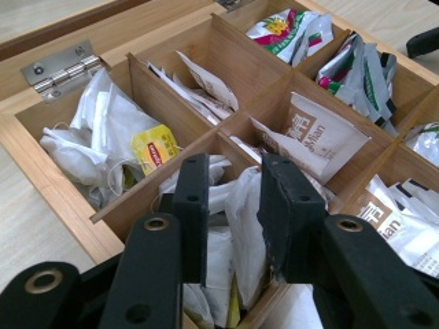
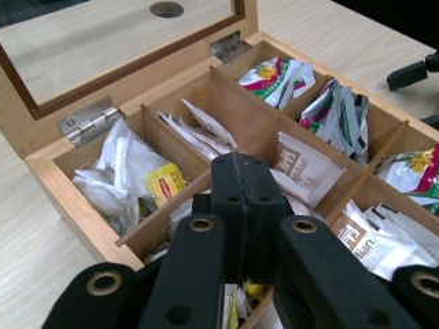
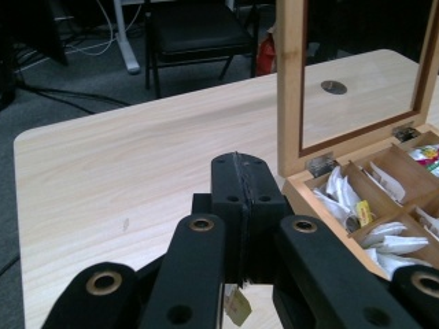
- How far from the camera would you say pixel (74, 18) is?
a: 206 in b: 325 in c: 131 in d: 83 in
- d
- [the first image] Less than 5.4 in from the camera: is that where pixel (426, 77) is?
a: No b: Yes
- a
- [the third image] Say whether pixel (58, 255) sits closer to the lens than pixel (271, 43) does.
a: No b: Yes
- b
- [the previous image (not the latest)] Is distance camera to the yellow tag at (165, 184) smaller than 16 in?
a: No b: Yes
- b
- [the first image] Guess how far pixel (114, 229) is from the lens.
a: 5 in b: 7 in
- a
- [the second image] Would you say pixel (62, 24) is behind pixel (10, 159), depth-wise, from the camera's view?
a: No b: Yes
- a
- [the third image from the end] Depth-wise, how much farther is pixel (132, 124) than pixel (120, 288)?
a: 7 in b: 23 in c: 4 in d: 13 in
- c
